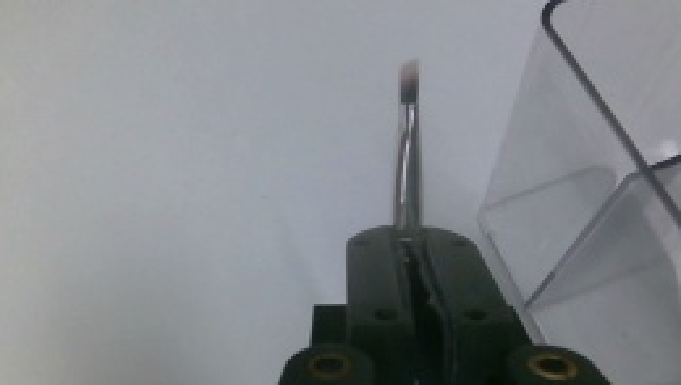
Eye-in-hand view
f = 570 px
- more distant: the surface at (527, 137) or the surface at (624, 273): The surface at (527, 137).
- depth of the surface at (310, 137): 234 millimeters.
- the surface at (53, 195) depth (from camera): 230 millimeters.
- the surface at (368, 147) distance from lens: 230 millimeters.
- distance between the surface at (624, 273) and the surface at (368, 147): 123 millimeters.
- depth to the surface at (234, 64): 255 millimeters.
